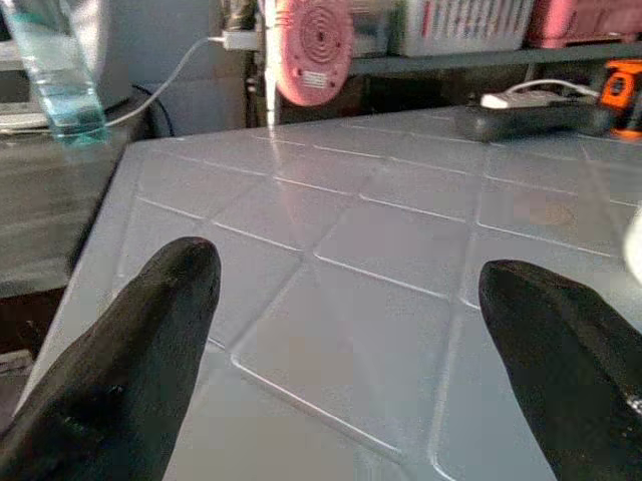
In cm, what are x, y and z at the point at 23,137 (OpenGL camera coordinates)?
(-43.6, 14.6, -58.7)

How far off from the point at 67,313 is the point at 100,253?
7.2 centimetres

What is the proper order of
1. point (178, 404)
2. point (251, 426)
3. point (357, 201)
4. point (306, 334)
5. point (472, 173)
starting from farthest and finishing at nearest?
1. point (472, 173)
2. point (357, 201)
3. point (306, 334)
4. point (251, 426)
5. point (178, 404)

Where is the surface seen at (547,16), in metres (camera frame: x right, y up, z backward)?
(0.375, 0.372, -0.675)

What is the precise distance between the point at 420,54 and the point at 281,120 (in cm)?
24.2

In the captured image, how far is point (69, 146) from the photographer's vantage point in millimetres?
542

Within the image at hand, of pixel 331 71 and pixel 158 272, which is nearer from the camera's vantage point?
pixel 158 272

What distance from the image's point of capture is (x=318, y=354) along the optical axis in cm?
21.3

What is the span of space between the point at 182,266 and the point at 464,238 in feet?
0.880

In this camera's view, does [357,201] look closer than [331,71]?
Yes

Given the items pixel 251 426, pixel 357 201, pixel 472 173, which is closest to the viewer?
pixel 251 426

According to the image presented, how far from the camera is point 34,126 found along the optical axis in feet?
1.895

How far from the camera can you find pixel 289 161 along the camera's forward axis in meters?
0.476

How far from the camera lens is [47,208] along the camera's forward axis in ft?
1.267

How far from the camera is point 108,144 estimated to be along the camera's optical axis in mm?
549

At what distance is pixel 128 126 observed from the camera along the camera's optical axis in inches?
24.39

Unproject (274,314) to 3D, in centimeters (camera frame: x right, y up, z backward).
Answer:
(-2.9, -4.5, -24.2)

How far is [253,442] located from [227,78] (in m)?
0.862

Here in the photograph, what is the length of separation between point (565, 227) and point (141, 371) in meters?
0.348

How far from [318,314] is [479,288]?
0.148 m

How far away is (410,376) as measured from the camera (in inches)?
7.83

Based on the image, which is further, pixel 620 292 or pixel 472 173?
pixel 472 173

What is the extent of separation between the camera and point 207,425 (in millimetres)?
178
